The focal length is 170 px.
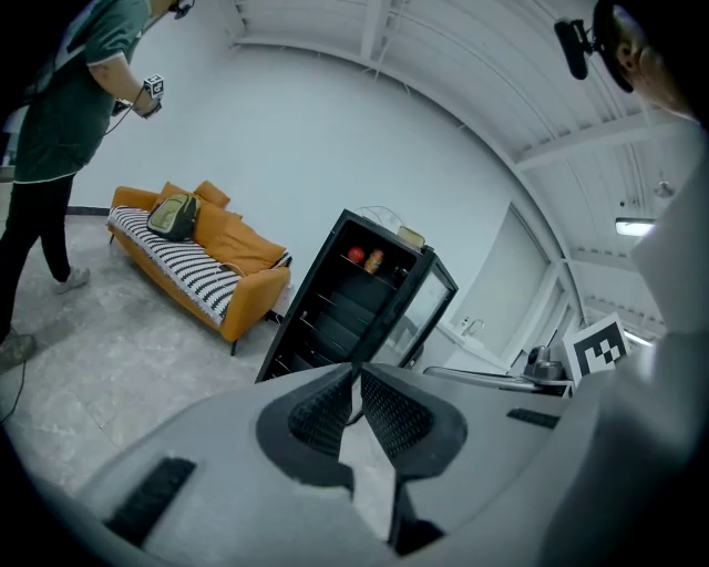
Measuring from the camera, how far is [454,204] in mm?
1331

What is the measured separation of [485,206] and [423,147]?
33.60 inches

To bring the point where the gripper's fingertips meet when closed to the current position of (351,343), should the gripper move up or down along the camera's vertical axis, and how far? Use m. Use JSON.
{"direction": "down", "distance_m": 0.301}

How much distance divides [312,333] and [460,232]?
152.8 cm

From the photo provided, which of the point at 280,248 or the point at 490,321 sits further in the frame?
the point at 490,321

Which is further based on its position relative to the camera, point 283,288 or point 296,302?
point 283,288

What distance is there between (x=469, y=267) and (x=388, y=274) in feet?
4.120

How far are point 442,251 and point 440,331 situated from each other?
2.348ft

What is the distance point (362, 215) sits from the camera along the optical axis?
4.247 feet

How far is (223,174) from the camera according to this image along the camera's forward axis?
1.103 metres

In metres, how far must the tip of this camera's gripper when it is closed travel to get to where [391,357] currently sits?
0.673

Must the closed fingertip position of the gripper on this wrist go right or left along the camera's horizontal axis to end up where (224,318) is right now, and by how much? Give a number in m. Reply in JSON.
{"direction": "left", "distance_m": 0.680}

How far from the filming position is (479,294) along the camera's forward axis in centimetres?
153.6

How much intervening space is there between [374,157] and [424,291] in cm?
123.9

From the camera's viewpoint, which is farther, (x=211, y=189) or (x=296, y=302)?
(x=211, y=189)

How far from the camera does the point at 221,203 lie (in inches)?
44.13

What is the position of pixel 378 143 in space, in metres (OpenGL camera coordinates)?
(0.203, 1.196, -1.186)

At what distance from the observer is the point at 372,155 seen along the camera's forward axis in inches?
47.41

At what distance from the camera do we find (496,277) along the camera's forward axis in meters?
1.526

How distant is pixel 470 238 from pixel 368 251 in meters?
1.282

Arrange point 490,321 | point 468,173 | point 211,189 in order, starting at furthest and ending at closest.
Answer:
point 490,321
point 468,173
point 211,189

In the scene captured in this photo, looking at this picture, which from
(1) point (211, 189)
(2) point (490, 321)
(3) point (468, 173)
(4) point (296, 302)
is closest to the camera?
(4) point (296, 302)

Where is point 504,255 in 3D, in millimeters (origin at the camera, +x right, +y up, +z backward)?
(1685, 303, -1496)

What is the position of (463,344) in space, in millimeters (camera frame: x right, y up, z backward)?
(816, -473, -1081)

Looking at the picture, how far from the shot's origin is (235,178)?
1130mm

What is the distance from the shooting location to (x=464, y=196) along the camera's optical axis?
1.325m

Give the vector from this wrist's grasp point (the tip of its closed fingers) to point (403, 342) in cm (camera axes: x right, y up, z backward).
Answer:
(21.4, -22.2, -60.6)
